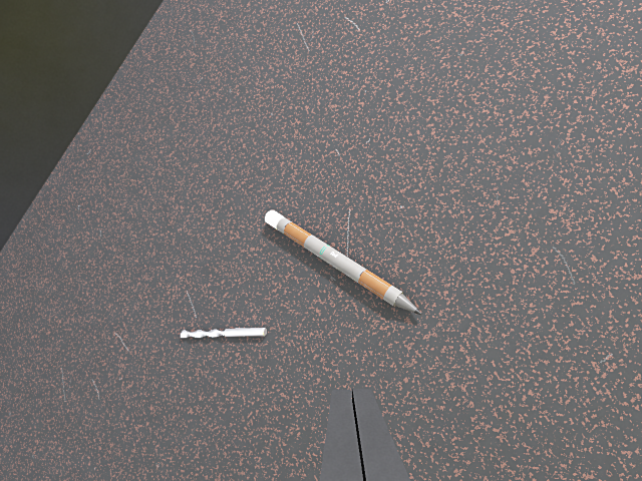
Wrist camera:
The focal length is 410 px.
Prompt: Can you see whether the pen at <341, 262> or pixel <611, 411> is farther from the camera?
Response: the pen at <341, 262>

Prompt: What's the distance from my viewpoint to pixel <428, 470>?
Response: approx. 7.6 in

Prompt: Give the range difference of pixel <281, 119> relative to pixel <482, 205>.
Response: approx. 2.5 in

Prompt: I'd like the distance from the camera to pixel <187, 300>.
Response: approx. 10.8 in

